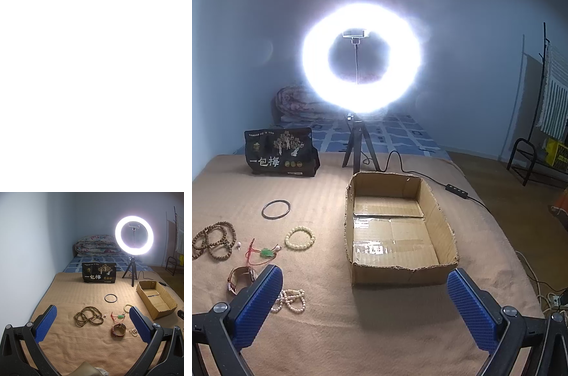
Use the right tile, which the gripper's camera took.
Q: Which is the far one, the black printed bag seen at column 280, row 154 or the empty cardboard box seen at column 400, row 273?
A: black printed bag
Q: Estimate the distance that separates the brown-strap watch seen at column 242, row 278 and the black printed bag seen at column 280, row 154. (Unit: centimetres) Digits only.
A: 38.2
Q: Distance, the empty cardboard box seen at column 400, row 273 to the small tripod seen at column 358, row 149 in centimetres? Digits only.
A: 36.3
